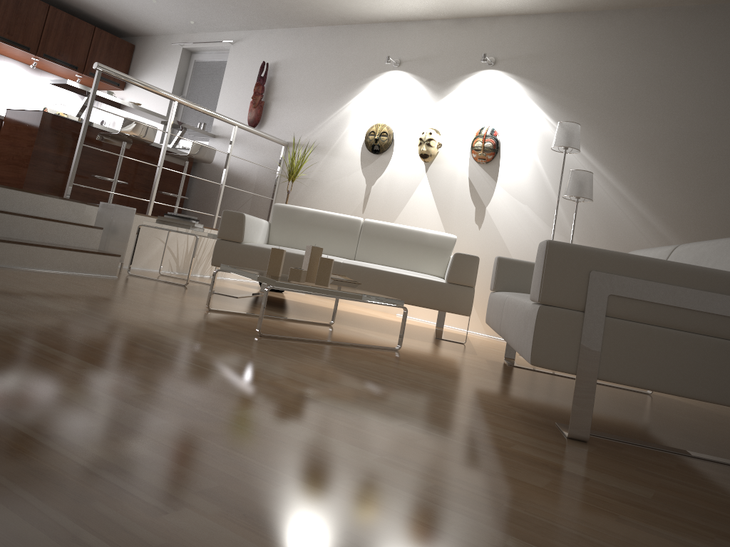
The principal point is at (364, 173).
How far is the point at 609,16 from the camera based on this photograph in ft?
16.8

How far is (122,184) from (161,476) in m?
5.86

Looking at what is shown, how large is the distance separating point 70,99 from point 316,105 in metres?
3.88

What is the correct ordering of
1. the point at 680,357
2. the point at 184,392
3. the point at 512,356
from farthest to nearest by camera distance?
the point at 512,356, the point at 680,357, the point at 184,392

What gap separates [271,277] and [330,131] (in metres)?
3.56

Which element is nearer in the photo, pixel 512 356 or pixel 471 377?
pixel 471 377

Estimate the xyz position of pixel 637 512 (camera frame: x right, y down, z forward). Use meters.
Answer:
(0.56, 0.70, 1.29)

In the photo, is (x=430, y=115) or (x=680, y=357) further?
(x=430, y=115)

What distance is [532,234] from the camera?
16.6 ft

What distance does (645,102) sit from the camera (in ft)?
15.9

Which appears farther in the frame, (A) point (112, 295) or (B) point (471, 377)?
(A) point (112, 295)

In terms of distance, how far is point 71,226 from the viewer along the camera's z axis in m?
4.08

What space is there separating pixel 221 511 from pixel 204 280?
4.58 m

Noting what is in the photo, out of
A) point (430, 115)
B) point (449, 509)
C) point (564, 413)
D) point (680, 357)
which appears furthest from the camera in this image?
point (430, 115)

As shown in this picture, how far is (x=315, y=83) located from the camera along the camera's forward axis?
661 centimetres

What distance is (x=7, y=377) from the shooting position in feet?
4.57

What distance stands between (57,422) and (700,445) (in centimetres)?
204

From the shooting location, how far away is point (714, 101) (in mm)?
4584

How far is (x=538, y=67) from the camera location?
535cm

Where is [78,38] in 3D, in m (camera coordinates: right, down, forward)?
(-3.53, -1.67, 7.70)

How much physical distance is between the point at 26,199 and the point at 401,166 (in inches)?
122

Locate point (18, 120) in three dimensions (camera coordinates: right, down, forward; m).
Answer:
(-3.25, -0.50, 5.86)

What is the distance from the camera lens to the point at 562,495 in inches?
51.5
